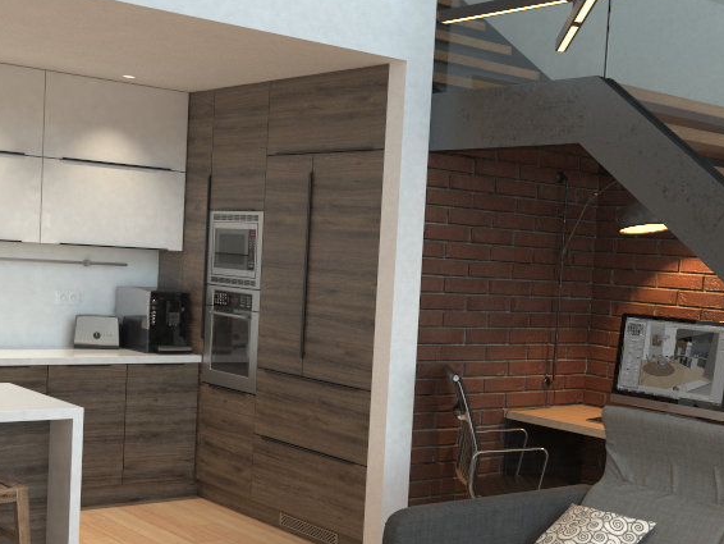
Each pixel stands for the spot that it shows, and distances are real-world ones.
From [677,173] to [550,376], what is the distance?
2.00 meters

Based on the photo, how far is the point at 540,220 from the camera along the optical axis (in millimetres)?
5855

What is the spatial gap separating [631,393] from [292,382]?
5.77ft

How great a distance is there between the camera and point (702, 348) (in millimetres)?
5305

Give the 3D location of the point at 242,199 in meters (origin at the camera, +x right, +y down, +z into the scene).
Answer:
(-0.66, -0.40, 6.44)

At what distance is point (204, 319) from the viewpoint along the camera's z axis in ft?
22.1

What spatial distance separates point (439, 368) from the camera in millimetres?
5494

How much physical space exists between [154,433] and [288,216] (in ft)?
5.15

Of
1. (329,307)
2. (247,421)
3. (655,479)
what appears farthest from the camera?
(247,421)

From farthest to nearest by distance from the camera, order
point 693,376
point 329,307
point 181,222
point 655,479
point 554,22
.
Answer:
point 181,222
point 329,307
point 693,376
point 554,22
point 655,479

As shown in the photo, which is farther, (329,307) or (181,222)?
(181,222)

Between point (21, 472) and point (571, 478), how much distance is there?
2.92 metres

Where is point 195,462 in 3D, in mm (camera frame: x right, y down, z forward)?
(-988, 1134, 6793)

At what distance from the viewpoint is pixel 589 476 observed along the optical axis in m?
6.06

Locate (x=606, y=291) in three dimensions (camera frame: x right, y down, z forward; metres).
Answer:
(1.32, 0.10, 6.02)

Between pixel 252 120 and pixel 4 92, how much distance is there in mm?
1312

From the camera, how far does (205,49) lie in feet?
17.7

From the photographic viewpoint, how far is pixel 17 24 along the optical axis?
515cm

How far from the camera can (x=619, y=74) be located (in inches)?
177

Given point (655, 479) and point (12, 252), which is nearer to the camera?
point (655, 479)

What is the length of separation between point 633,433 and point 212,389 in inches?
123

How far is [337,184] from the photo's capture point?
5706 mm
